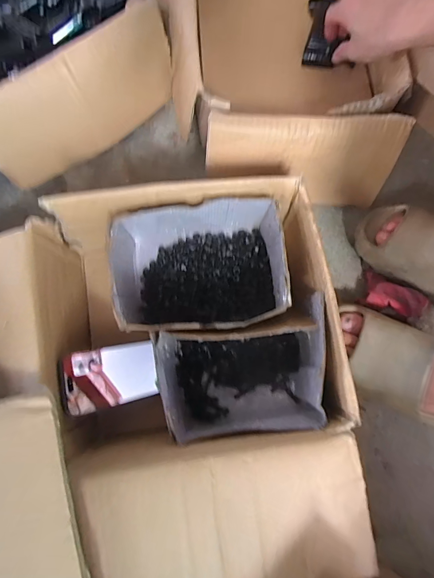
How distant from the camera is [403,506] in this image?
17.63 inches

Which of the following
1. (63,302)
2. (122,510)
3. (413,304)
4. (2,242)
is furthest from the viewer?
(413,304)

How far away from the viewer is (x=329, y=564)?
1.053ft

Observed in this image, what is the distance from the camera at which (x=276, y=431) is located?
35.0 centimetres

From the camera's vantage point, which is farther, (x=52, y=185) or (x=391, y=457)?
(x=52, y=185)

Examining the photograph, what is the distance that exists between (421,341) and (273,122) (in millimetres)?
330

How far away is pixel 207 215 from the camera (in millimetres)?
489

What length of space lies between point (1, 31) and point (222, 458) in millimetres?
604

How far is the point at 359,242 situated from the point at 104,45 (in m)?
0.45

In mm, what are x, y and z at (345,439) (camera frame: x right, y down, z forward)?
(129, 150, 326)

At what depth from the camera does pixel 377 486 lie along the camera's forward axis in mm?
447

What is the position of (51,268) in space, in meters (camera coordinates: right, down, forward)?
(-0.203, -0.025, 0.401)

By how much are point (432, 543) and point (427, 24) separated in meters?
0.64

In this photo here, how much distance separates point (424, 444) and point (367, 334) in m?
0.20

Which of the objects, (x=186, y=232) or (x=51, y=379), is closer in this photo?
(x=51, y=379)

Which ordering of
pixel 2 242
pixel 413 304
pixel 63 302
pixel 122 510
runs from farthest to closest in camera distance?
1. pixel 413 304
2. pixel 63 302
3. pixel 2 242
4. pixel 122 510

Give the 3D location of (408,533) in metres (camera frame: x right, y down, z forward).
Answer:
(0.256, 0.328, 0.438)

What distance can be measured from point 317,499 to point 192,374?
219 millimetres

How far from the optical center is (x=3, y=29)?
43.9 centimetres

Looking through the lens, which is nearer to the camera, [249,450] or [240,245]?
[249,450]

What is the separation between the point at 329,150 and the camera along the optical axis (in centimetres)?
42.9

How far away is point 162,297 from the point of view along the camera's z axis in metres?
0.46

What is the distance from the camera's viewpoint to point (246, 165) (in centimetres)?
44.2
